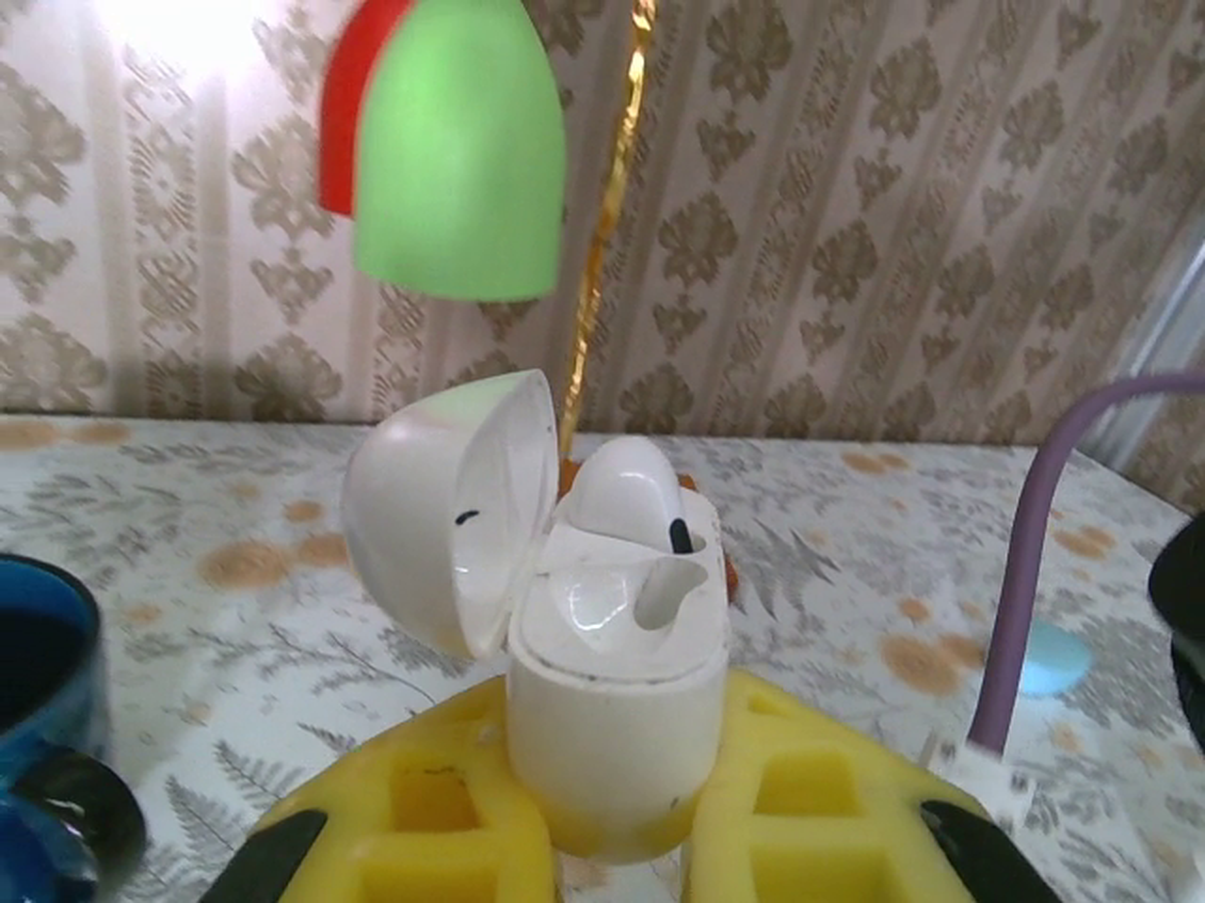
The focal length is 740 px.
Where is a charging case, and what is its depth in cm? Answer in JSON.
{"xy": [609, 621], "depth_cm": 6.7}
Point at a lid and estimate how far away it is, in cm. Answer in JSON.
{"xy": [449, 488], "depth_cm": 6.2}
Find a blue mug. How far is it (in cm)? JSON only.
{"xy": [72, 826], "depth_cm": 17.2}
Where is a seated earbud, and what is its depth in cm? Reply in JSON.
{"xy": [626, 497], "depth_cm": 8.2}
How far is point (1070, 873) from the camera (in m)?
0.31
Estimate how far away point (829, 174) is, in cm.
56.8
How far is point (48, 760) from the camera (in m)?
0.18
